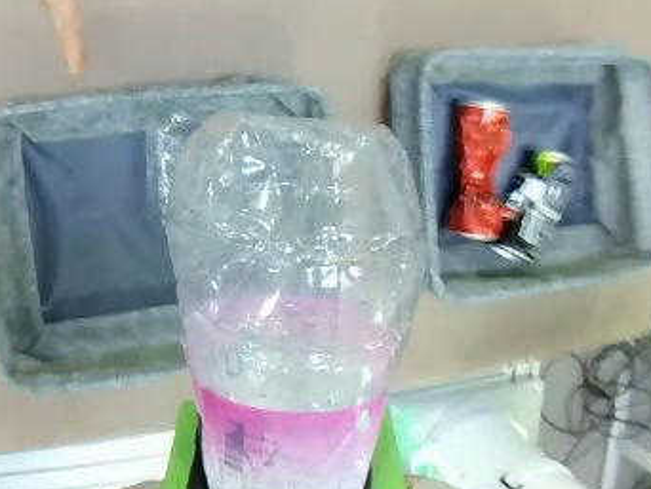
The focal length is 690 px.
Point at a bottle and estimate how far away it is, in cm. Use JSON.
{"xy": [294, 214], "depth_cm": 10.2}
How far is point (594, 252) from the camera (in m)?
0.695
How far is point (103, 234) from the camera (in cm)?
58.0
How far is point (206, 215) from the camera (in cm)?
10.4
